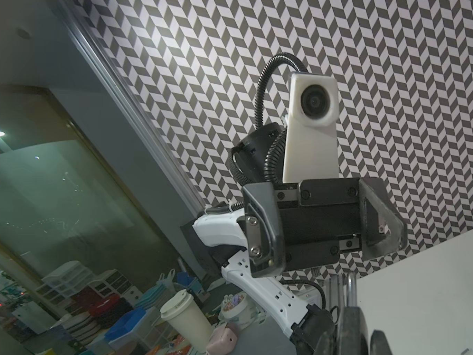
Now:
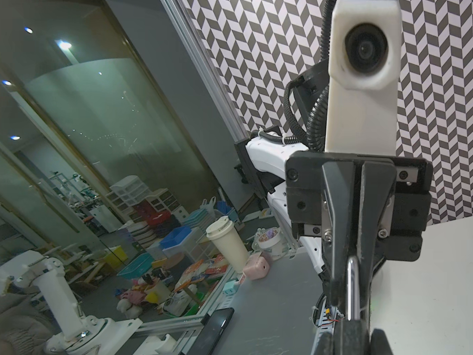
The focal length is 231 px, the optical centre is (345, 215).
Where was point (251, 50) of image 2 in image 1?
[203, 125]
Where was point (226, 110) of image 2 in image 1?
[179, 181]
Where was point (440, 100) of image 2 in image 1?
[382, 149]
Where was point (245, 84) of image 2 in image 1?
[199, 155]
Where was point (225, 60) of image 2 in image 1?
[176, 136]
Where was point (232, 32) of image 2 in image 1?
[182, 111]
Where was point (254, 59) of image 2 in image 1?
[206, 132]
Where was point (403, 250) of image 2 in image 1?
moved
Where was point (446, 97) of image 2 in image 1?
[387, 146]
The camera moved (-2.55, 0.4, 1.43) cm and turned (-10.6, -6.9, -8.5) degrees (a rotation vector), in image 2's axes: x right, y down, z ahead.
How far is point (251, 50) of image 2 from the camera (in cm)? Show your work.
Match in image 1: (203, 125)
Lens distortion: small, but non-square pixels can throw off triangulation
Estimated depth ≈ 58.7 cm
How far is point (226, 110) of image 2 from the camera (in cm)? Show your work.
Match in image 1: (179, 181)
Lens distortion: small, but non-square pixels can throw off triangulation
Estimated depth ≈ 65.6 cm
